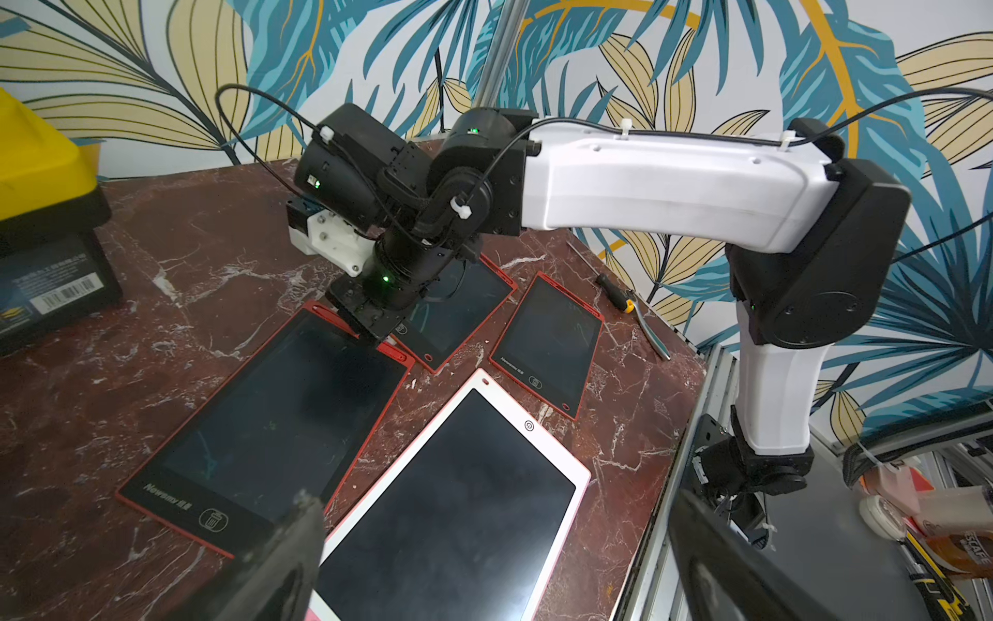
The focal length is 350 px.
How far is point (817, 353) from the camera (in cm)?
29.2
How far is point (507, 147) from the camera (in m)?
0.207
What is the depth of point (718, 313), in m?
0.716
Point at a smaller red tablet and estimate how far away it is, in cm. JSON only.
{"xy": [546, 345], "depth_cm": 53.2}
